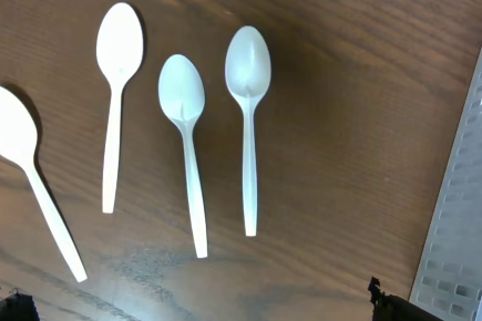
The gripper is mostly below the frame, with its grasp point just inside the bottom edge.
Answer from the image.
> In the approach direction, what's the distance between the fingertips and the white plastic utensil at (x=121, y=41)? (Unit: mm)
243 mm
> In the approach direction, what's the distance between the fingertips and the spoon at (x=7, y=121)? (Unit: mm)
206 mm
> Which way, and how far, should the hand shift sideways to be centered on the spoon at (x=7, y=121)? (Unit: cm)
15.3 cm to the left
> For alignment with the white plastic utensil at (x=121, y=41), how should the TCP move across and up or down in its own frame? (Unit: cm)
6.5 cm to the left, 5.1 cm up
